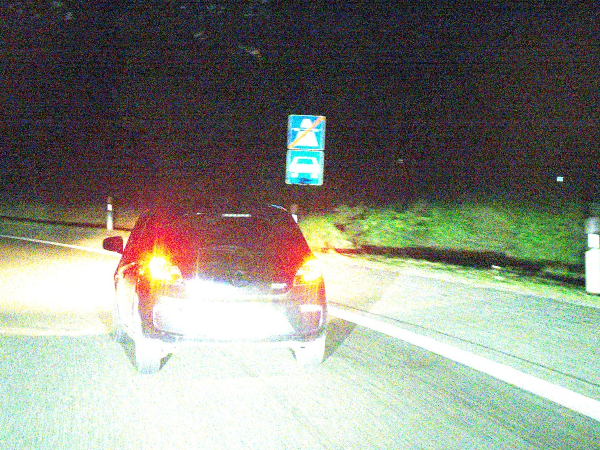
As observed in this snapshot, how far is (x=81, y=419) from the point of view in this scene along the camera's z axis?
9.35m

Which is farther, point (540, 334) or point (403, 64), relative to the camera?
point (403, 64)

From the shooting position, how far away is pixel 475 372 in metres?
11.3

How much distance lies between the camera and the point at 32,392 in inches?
422

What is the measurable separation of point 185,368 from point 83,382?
1.16m

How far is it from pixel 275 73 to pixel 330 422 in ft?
109

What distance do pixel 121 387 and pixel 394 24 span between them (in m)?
24.9

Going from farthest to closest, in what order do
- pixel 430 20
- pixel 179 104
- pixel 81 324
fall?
pixel 179 104, pixel 430 20, pixel 81 324

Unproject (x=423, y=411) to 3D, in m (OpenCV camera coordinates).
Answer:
(0.92, 1.38, 9.98)

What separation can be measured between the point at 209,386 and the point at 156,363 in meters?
0.47

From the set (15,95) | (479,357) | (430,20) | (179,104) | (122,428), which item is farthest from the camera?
(15,95)

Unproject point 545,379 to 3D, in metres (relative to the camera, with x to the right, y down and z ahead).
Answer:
(2.00, 1.24, 10.89)

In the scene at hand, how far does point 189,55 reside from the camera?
41387mm

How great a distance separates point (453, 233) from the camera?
40825mm

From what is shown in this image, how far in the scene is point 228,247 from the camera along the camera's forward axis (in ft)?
34.2

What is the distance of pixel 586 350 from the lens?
1273 centimetres

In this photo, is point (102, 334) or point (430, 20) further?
point (430, 20)

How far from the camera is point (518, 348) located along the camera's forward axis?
12.9 m

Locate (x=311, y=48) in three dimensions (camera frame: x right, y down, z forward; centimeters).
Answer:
(35, -555, 4223)

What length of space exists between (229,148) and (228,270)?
33.6 metres

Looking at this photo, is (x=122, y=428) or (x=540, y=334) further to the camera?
(x=540, y=334)

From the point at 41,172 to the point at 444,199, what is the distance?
38.2 meters

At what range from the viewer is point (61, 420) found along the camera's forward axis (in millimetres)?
9308
